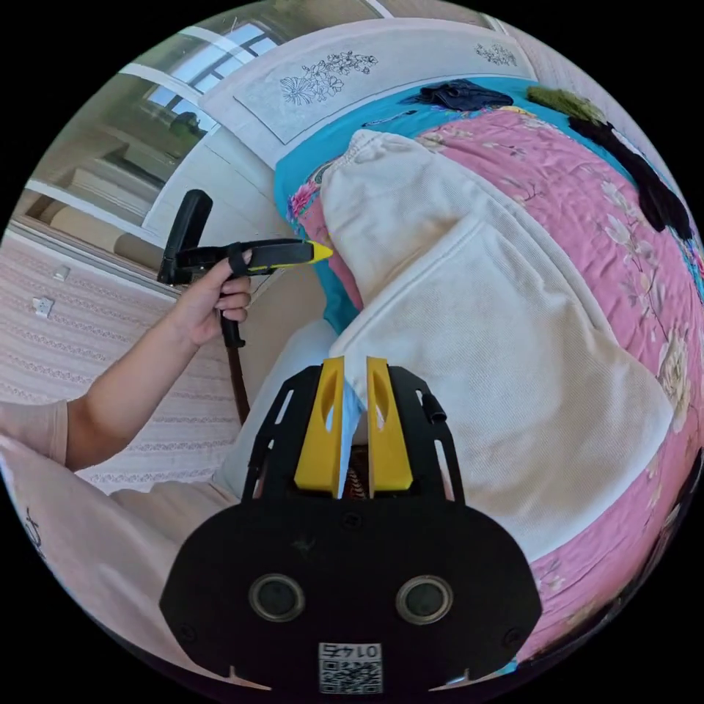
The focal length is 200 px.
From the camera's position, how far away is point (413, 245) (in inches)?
8.18

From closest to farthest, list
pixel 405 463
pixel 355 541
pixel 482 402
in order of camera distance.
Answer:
pixel 355 541, pixel 405 463, pixel 482 402

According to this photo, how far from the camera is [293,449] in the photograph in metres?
0.068

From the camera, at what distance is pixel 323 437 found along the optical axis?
7.3cm

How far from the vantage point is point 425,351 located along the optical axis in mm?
183

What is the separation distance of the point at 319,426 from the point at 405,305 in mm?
144

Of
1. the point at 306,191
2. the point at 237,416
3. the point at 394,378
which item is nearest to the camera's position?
the point at 394,378

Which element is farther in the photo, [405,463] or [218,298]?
[218,298]

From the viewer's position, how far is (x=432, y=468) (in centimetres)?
6.1

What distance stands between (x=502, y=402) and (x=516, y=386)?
2.1cm

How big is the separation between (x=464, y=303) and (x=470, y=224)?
0.087m

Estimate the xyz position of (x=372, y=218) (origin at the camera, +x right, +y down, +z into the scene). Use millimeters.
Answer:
(27, -181, 229)

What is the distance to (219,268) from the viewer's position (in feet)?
0.554

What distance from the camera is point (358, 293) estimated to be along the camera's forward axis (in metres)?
0.276

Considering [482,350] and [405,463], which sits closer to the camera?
[405,463]

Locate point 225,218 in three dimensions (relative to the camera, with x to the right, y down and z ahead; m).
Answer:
(-0.583, -0.649, 0.713)

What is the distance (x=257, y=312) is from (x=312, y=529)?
1.341 m

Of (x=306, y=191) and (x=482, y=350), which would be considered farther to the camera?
(x=306, y=191)

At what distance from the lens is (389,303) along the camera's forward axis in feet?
0.608

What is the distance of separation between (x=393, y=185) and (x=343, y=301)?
0.186 m

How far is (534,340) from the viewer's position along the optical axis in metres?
0.152

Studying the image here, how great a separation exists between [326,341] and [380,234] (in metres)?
0.161

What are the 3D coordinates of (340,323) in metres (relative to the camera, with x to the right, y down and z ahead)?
(-0.017, -0.055, 0.306)
